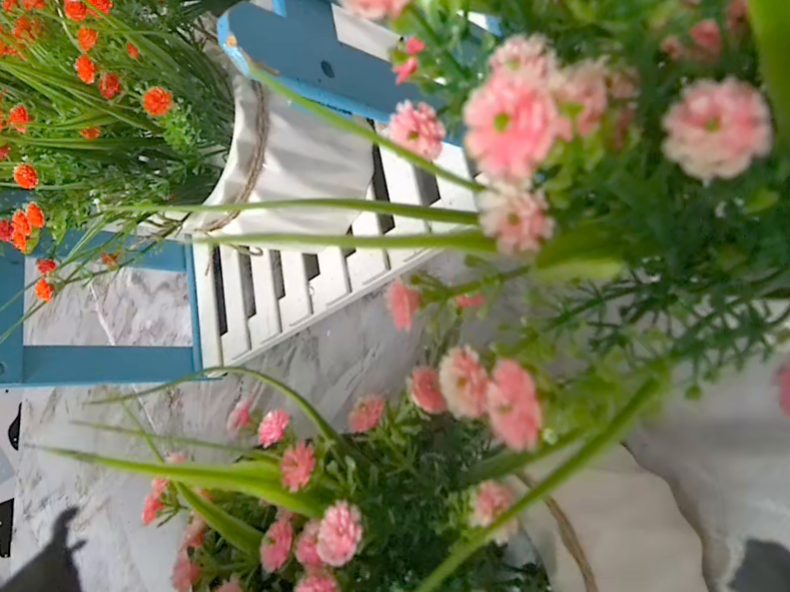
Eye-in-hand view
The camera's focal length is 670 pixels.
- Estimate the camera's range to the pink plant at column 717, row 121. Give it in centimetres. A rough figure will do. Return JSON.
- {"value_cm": 8}
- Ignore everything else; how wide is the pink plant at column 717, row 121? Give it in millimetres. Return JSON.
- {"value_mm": 12}
